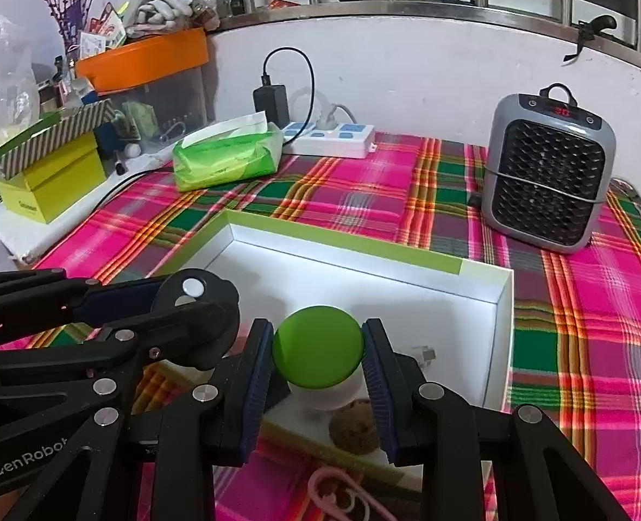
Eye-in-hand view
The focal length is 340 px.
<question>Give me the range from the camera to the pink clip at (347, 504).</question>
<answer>approximately 13.1 cm</answer>
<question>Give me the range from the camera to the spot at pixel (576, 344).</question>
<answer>approximately 18.7 cm</answer>
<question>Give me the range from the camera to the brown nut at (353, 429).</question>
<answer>approximately 14.6 cm</answer>
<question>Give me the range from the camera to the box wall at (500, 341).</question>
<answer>approximately 18.2 cm</answer>
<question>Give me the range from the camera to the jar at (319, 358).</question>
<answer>approximately 11.2 cm</answer>
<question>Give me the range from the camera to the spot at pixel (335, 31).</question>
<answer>approximately 45.9 cm</answer>
